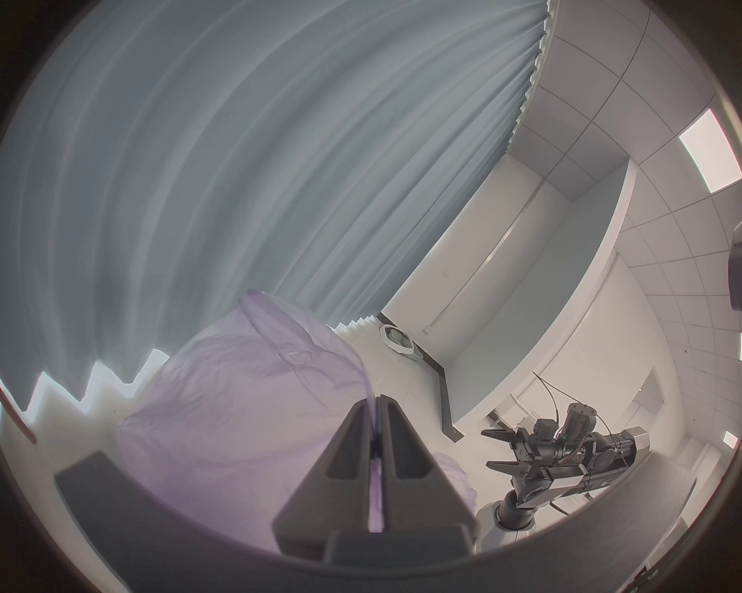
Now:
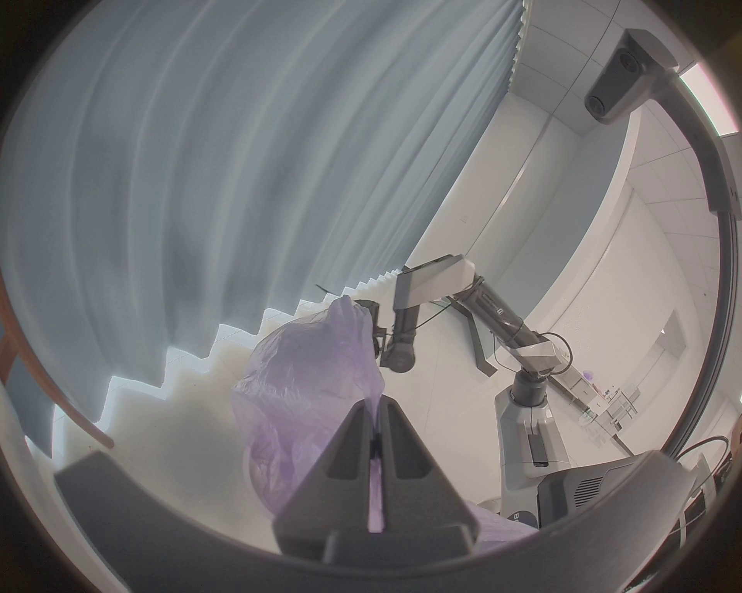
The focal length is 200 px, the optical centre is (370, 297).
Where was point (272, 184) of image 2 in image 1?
[223, 207]
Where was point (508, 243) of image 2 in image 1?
[488, 301]
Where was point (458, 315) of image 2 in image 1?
[430, 371]
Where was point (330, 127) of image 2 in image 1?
[297, 153]
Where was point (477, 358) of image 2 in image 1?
[443, 422]
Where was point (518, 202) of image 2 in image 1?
[502, 262]
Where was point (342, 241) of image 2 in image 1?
[307, 282]
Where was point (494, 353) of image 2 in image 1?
[463, 416]
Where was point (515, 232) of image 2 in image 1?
[496, 291]
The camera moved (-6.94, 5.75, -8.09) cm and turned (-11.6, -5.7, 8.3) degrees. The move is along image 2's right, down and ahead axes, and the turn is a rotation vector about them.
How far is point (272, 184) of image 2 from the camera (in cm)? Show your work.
In image 1: (223, 207)
Lens distortion: too large to triangulate
Depth ≈ 40.6 cm
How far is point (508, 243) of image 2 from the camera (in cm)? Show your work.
In image 1: (488, 301)
Lens distortion: too large to triangulate
Depth ≈ 191.4 cm
